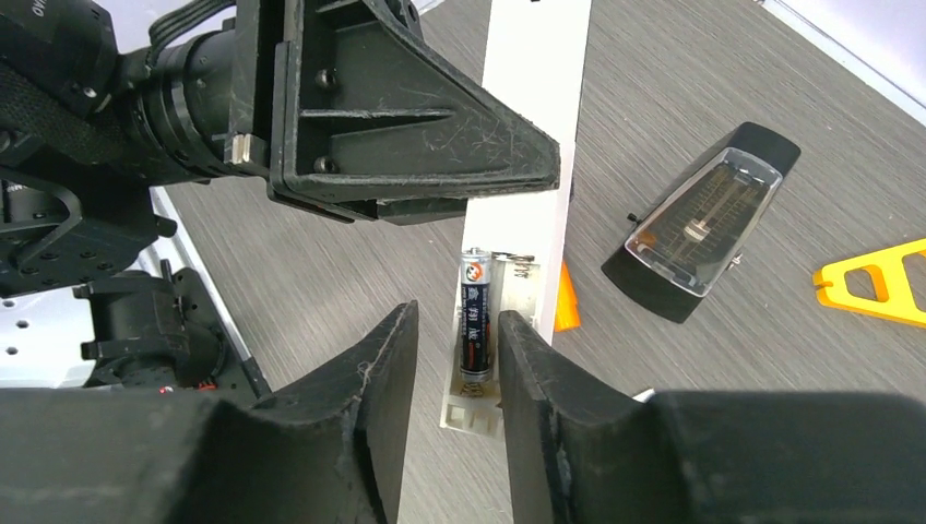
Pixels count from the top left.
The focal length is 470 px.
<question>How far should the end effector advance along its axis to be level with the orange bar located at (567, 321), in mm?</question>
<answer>154 millimetres</answer>
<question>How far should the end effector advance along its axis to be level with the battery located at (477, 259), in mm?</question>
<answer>12 millimetres</answer>
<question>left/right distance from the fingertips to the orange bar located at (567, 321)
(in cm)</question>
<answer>right 9.6 centimetres</answer>
